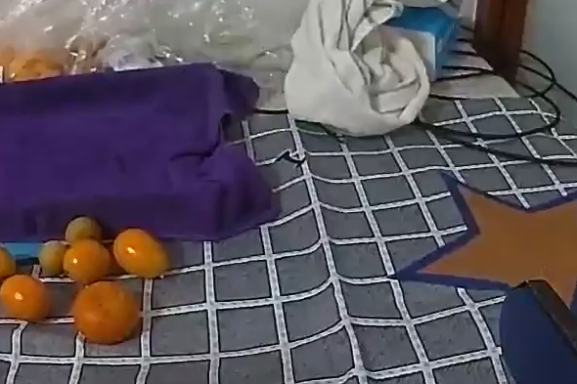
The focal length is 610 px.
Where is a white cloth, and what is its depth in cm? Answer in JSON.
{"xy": [356, 76], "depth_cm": 52.3}
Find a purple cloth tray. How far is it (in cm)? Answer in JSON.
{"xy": [122, 147], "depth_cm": 55.1}
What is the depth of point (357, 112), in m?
0.521
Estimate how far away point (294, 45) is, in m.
0.611
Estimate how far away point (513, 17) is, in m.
0.733
